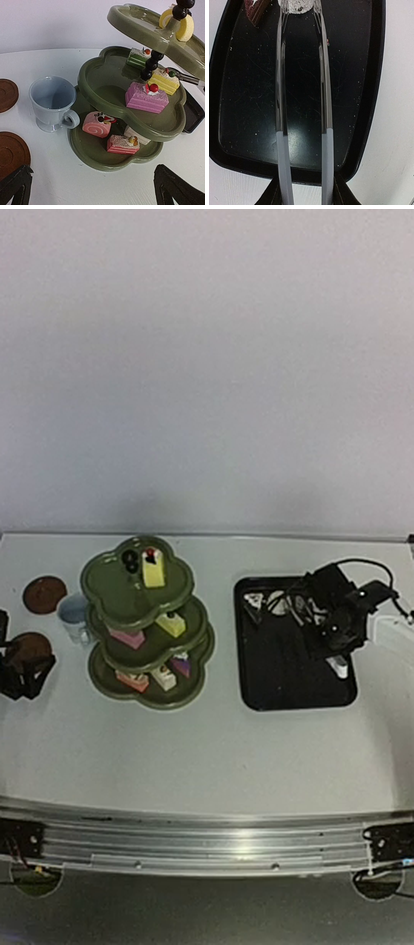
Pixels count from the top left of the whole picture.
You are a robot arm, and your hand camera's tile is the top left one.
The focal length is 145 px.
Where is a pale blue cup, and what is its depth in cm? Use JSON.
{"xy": [51, 103], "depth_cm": 31.2}
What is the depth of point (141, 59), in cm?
29.3
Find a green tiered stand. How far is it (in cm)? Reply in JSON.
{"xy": [106, 87], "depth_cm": 24.6}
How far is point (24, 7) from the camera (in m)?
0.368
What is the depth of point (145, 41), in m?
0.139
